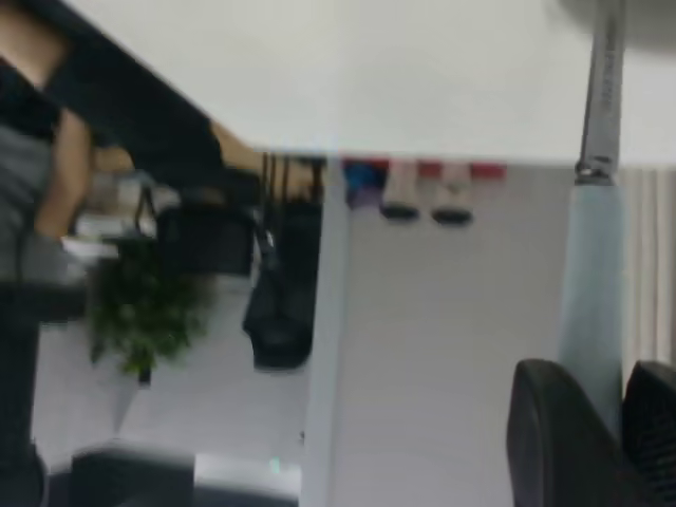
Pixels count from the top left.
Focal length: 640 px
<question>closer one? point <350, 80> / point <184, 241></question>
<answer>Point <350, 80></answer>
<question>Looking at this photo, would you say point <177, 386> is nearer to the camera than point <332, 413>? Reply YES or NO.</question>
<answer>NO</answer>
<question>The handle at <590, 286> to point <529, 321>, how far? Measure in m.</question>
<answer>~1.16 meters</answer>
